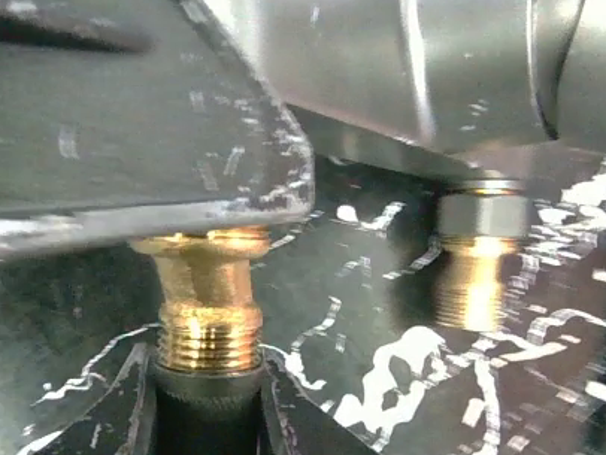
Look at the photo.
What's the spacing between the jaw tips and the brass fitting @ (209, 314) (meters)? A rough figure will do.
0.04 m.
